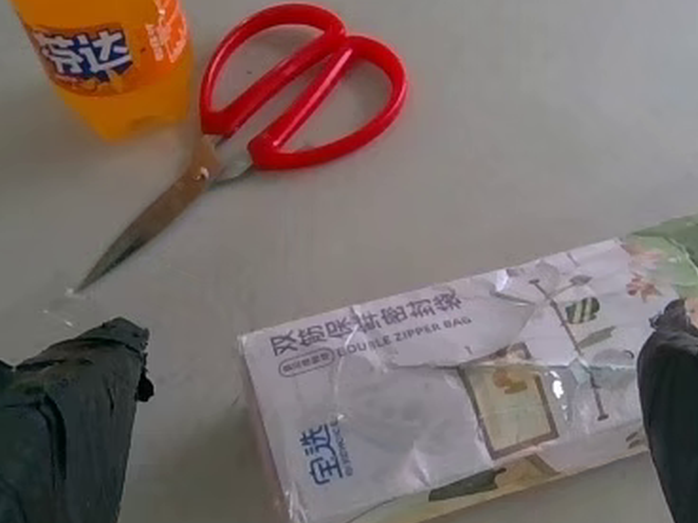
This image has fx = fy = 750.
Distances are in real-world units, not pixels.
[INFO] the spot at (183, 307) ↔ the spot at (329, 139) distance: 3.8 inches
[INFO] z offset the spot at (329, 139) from the spot at (467, 396): 4.3 inches
[INFO] the spot at (255, 349) z-depth: 8.2 inches
[INFO] depth of the spot at (101, 516): 3.3 inches
